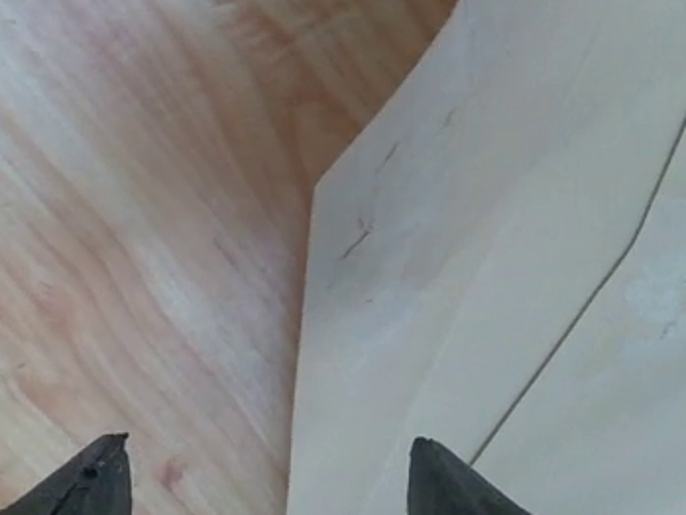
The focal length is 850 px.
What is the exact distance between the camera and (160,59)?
0.552ft

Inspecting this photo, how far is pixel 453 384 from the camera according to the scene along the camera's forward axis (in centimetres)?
20.3

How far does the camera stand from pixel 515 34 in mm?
172

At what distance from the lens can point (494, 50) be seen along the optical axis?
173 millimetres

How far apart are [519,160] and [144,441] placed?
0.356 ft

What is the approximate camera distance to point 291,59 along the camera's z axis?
17.0 cm

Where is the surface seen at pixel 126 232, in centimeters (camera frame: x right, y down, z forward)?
(-4.7, -0.5, 18.1)

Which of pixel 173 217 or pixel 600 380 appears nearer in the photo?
pixel 173 217

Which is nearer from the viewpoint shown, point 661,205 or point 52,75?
point 52,75

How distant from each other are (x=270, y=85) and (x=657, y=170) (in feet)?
0.271

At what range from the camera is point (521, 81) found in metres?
0.176

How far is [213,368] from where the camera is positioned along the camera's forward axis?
7.71 inches

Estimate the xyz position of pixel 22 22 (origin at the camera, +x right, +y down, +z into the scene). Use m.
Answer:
(-0.061, -0.045, 0.163)

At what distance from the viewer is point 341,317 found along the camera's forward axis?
0.634 feet

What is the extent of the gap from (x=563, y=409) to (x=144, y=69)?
124 millimetres

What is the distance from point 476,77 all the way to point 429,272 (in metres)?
0.042

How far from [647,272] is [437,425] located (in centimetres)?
5.9

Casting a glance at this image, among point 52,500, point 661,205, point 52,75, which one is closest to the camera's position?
point 52,500

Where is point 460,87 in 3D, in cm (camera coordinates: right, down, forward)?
(2.3, -3.3, 17.6)

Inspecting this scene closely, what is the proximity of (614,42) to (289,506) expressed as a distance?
13.0cm

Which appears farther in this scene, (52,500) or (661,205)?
(661,205)

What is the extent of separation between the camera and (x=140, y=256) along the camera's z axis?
0.602ft

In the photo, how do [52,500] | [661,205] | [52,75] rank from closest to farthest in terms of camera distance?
[52,500] < [52,75] < [661,205]
